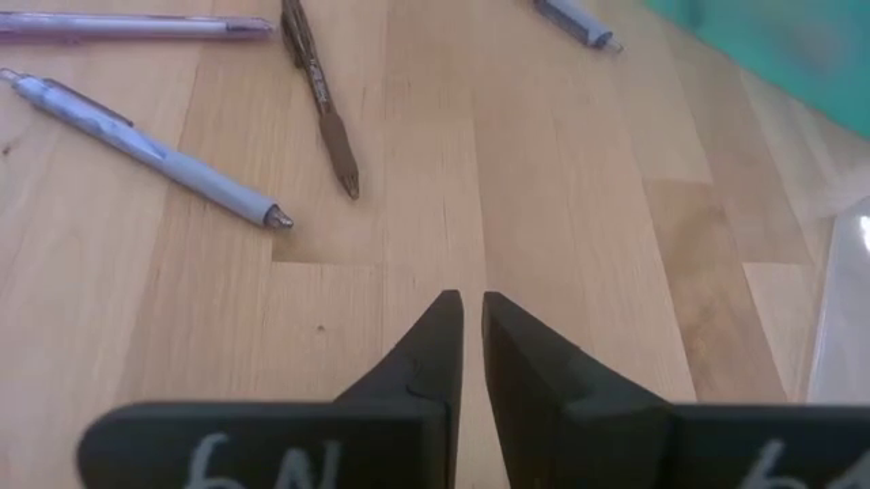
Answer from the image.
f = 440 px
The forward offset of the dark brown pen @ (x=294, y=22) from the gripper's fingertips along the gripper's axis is 17.0 cm.
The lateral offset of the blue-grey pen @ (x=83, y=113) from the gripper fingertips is 16.3 cm left.
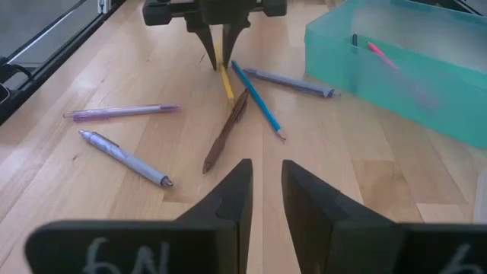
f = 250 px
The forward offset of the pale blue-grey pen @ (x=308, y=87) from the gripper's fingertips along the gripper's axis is 24.0 cm.
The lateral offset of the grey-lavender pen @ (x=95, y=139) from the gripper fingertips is 17.7 cm left.
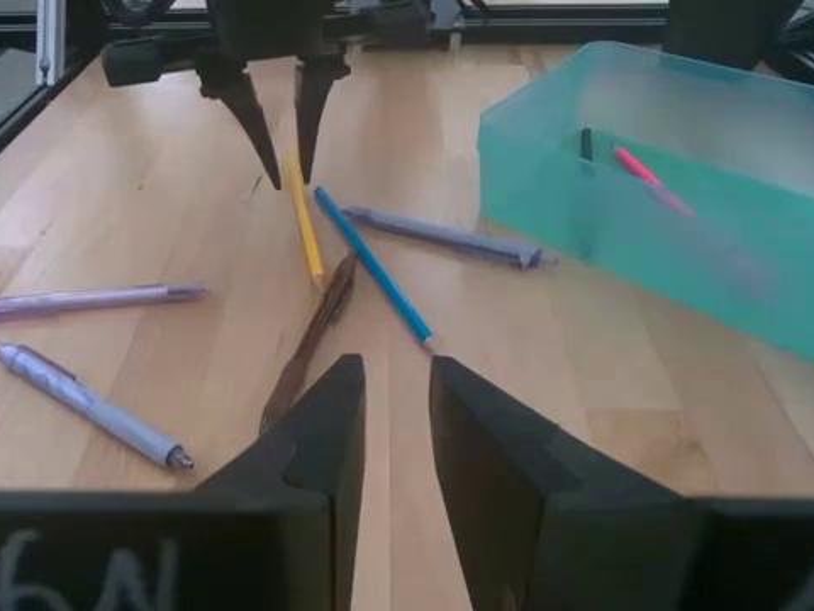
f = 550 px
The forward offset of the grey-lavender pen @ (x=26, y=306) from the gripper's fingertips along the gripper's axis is 20.1 cm.
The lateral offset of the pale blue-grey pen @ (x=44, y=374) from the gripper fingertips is 16.2 cm left.
